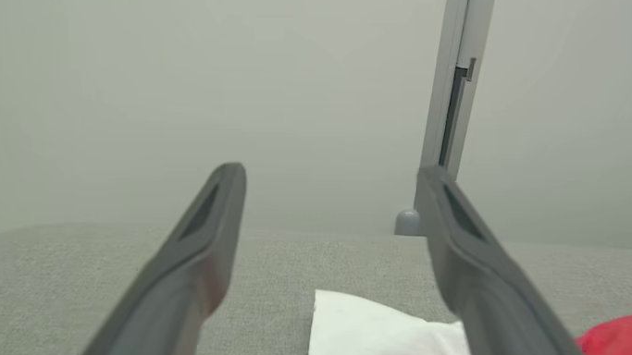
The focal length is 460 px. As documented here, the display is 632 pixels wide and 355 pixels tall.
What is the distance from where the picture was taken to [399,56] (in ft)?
2.21

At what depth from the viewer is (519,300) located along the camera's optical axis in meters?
0.07

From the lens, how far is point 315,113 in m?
0.72

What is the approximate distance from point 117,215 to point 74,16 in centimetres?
33.9

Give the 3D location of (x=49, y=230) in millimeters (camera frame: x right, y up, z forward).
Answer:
(-274, -54, 484)

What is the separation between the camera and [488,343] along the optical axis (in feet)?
0.23

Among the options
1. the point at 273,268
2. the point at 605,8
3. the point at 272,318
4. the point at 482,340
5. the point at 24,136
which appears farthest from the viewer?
the point at 24,136

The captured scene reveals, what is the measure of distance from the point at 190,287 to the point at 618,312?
0.39 meters

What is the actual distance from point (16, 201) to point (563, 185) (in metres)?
0.95

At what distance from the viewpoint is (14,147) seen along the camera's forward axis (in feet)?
2.55

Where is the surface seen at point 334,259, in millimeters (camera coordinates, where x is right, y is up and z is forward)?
(17, -75, 424)

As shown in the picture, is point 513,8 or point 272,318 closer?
point 272,318

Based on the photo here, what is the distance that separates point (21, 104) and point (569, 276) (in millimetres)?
812

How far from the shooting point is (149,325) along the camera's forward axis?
0.07m

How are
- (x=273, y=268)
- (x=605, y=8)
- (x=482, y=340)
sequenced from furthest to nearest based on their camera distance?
(x=605, y=8)
(x=273, y=268)
(x=482, y=340)

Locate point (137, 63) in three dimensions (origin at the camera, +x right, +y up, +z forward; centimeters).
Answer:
(-27.5, 17.7, 70.4)

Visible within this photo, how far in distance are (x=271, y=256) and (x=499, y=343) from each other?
366mm

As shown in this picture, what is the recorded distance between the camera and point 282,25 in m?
0.67

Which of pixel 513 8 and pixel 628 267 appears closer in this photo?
pixel 628 267

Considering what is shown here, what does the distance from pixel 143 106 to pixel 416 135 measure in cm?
43.9

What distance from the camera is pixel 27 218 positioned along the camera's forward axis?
2.733 ft

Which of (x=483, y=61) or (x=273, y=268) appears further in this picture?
(x=483, y=61)

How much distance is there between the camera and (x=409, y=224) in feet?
2.54
